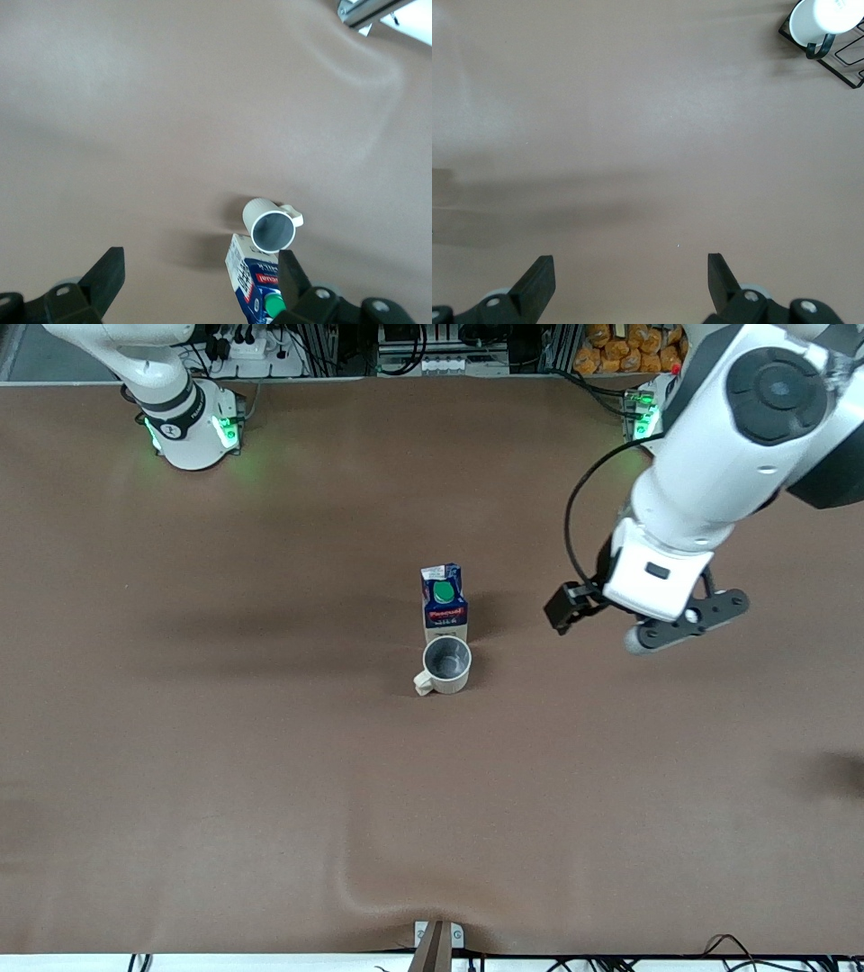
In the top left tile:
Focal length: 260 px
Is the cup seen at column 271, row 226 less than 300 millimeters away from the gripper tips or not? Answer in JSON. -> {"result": false}
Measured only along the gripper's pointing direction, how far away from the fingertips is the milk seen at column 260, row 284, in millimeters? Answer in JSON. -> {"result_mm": 228}
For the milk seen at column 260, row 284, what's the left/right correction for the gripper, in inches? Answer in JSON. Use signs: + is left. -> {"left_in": -3.0}
